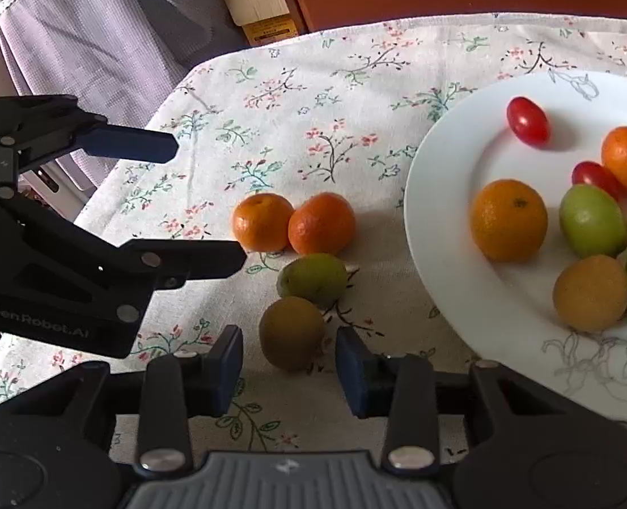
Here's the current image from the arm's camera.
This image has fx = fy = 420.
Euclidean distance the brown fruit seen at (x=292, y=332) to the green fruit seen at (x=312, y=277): 39mm
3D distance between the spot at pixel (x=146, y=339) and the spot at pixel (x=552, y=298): 192mm
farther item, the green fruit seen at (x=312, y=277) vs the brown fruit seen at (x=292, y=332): the green fruit
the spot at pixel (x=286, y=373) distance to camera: 171mm
